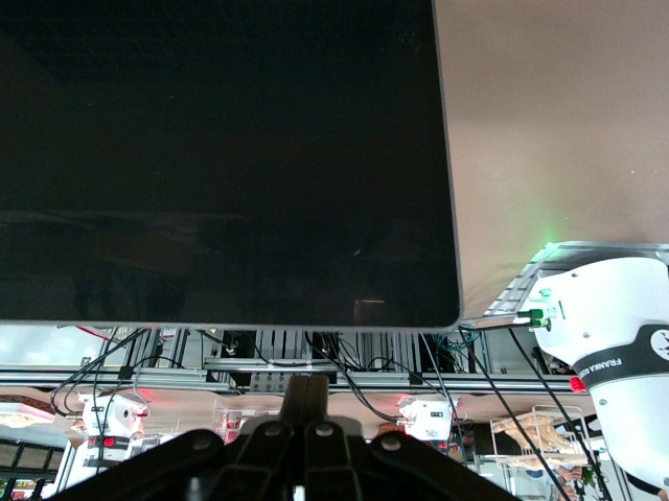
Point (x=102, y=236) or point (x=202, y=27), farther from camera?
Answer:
point (x=202, y=27)
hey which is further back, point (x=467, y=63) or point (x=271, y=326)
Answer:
point (x=467, y=63)
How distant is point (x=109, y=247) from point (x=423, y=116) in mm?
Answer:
about 149 millimeters
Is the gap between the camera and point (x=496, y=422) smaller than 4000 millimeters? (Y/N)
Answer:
Y
